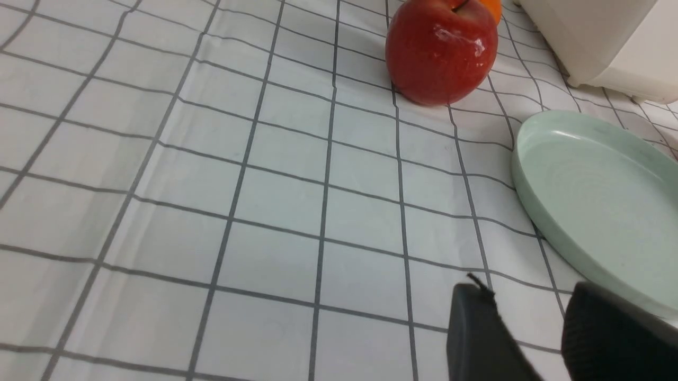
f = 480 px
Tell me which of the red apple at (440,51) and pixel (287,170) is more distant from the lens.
the red apple at (440,51)
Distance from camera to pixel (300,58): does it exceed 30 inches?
no
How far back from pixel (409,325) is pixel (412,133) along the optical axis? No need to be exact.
around 4 inches
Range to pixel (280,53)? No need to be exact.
around 14 inches
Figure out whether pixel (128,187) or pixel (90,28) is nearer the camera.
pixel (128,187)
